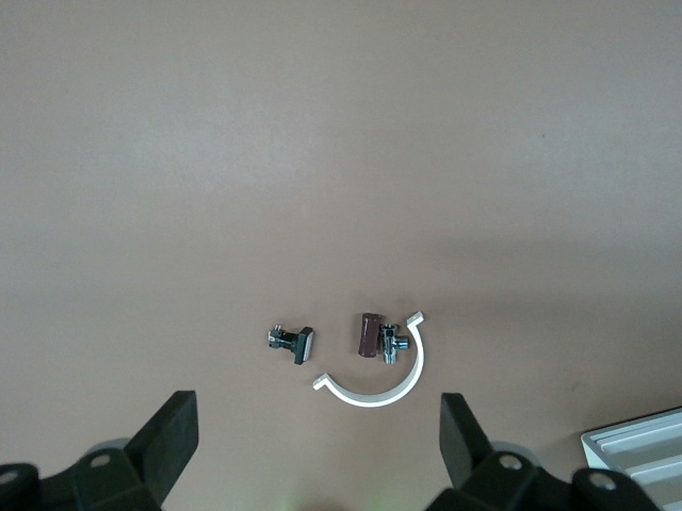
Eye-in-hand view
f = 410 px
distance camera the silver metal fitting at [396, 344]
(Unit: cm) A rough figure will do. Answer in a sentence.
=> Along the camera's viewing axis, the silver metal fitting at [396, 344] is 62 cm out.
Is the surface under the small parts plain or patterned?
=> Plain, with no pattern
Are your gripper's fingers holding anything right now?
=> No, your fingers are open and empty.
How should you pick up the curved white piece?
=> Gently, gripping across its thin arc
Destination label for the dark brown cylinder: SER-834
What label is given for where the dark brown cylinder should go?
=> The dark brown cylinder should go to SER-834.
